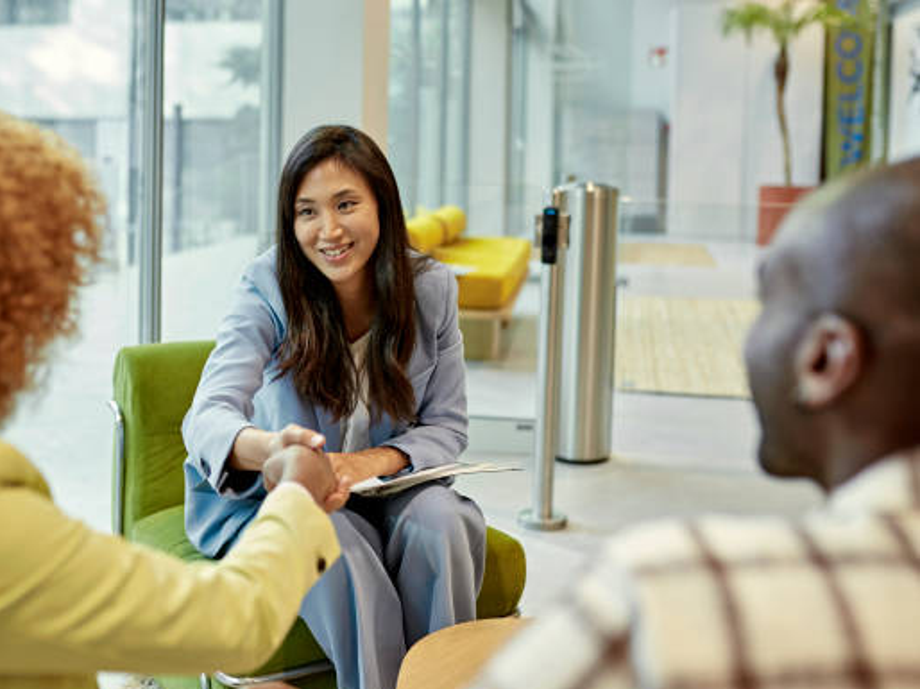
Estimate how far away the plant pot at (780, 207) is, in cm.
607.8
